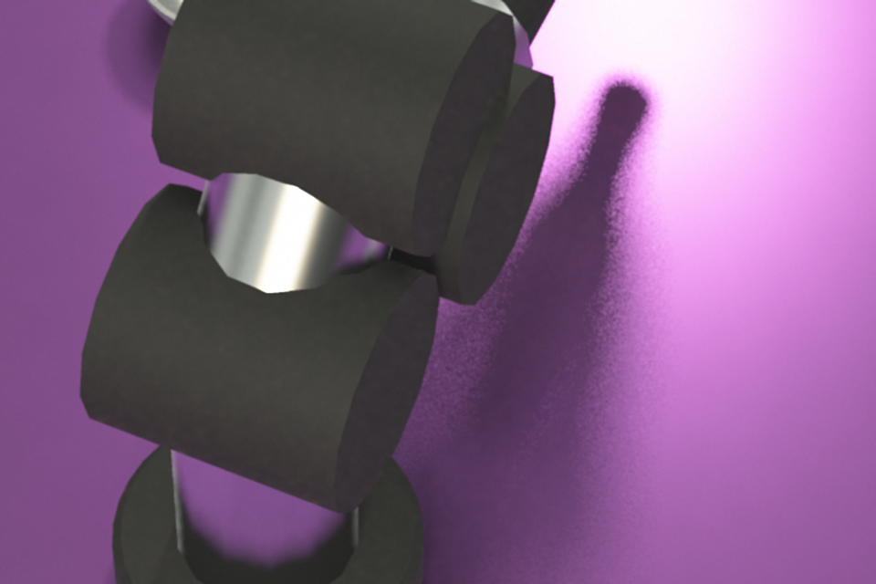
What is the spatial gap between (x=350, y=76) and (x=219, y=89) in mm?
54

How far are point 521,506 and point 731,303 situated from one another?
15.6 centimetres

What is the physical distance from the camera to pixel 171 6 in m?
1.79

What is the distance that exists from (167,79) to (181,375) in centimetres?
11.8

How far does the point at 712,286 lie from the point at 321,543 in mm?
277

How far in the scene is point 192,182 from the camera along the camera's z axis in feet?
5.69

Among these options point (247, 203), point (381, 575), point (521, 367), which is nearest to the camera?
point (247, 203)

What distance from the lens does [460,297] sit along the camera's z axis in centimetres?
148.0

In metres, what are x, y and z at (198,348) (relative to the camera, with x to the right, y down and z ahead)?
(-0.095, 0.022, 1.415)

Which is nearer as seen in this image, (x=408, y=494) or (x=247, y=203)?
(x=247, y=203)

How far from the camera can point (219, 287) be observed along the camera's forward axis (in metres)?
1.42

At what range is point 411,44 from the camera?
4.539 feet

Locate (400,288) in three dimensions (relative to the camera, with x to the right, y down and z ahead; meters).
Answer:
(-0.015, -0.001, 1.421)

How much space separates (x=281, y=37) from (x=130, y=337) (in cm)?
13.7

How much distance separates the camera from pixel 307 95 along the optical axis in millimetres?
1385

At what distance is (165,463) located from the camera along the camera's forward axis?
159.0 centimetres

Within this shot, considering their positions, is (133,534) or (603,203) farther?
(603,203)

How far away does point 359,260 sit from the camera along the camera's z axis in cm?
142.3

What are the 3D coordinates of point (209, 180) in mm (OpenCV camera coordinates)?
(-92, -45, 1436)

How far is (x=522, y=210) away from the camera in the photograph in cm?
153.3

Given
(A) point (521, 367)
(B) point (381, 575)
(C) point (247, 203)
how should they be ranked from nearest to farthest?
(C) point (247, 203) < (B) point (381, 575) < (A) point (521, 367)

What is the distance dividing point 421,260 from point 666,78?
0.35m

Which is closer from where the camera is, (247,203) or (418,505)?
(247,203)
